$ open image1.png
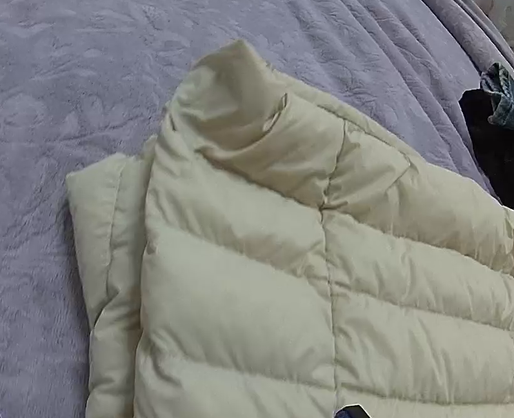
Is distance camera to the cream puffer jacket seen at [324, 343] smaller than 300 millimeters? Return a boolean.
true
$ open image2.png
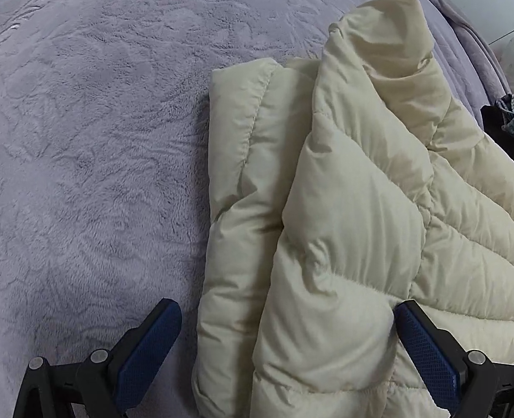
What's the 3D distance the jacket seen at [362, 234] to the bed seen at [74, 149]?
134 millimeters
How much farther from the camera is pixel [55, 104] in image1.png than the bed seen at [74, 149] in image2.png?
122 millimeters
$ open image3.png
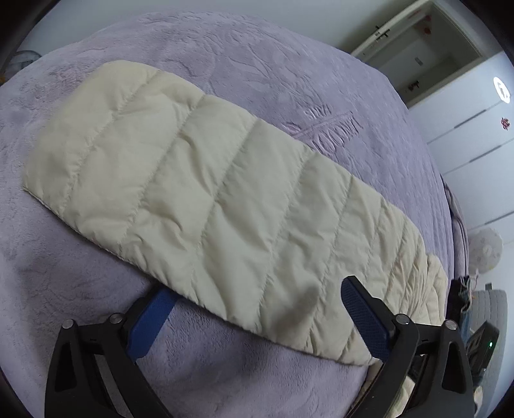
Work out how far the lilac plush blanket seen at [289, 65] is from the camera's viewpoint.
202 millimeters
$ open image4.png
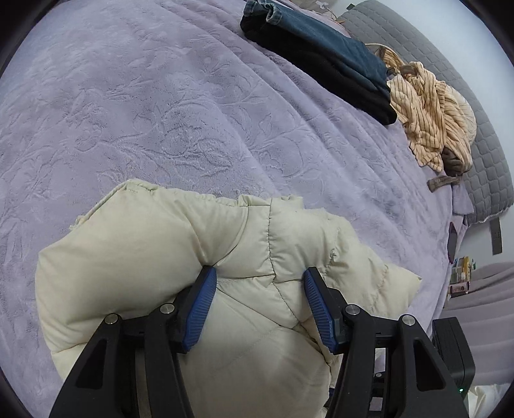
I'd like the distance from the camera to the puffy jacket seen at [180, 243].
90 millimeters
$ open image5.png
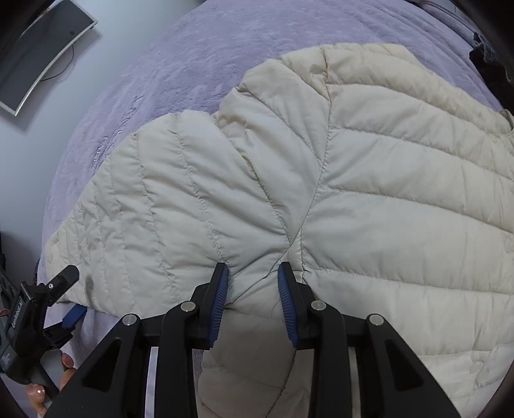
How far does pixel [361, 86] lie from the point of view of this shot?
116 millimeters
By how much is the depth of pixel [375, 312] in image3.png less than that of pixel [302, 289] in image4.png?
41 millimeters
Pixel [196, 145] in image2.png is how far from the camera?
128 millimeters
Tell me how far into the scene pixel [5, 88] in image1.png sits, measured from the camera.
217 millimeters
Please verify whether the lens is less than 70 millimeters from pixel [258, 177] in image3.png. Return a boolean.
false
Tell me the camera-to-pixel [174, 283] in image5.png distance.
124 millimeters
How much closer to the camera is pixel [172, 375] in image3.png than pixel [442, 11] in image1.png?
859 millimeters
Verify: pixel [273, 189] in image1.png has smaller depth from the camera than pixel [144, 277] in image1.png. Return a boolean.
false
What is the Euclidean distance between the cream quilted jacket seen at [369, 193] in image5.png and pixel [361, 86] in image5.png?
91 millimeters
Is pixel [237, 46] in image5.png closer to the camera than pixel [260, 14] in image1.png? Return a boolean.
true
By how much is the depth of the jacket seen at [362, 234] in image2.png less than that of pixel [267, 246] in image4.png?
25 millimeters
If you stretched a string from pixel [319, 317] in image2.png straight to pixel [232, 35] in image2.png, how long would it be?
183 millimeters
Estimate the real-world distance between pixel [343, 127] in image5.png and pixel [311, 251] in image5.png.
88 millimeters
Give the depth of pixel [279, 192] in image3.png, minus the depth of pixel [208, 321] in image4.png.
39 millimeters
